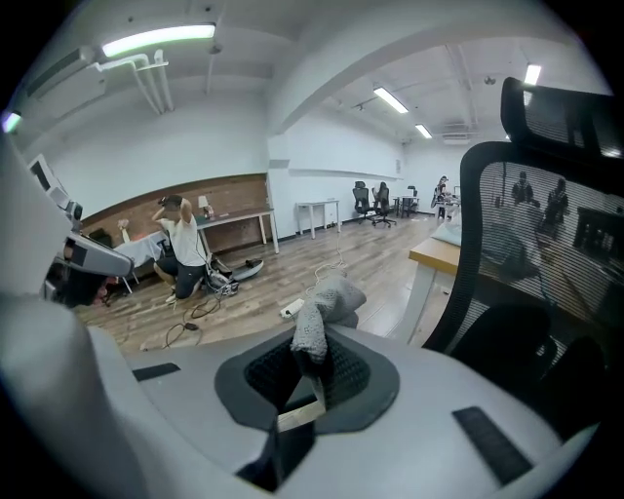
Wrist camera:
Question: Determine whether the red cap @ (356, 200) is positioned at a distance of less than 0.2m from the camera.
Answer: Red cap not visible

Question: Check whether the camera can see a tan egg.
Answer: No

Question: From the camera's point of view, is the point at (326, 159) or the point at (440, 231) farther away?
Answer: point at (326, 159)

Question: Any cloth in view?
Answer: Yes

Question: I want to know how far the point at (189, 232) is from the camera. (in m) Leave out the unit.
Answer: 1.27

